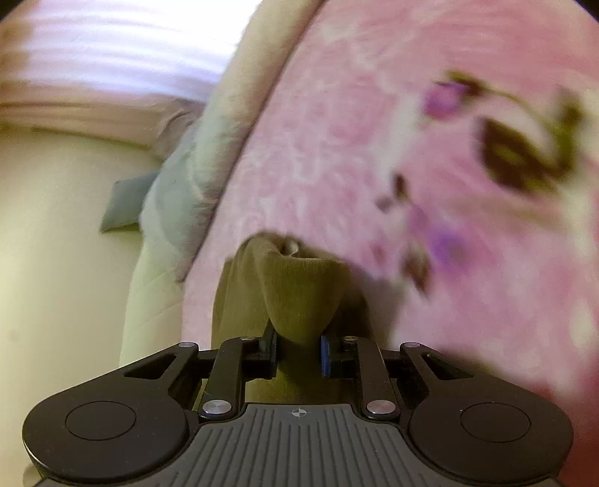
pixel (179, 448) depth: 0.042 m
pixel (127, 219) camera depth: 1.420 m
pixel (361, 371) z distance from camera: 0.074 m
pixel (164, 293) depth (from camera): 1.177 m
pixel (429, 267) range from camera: 0.146 m
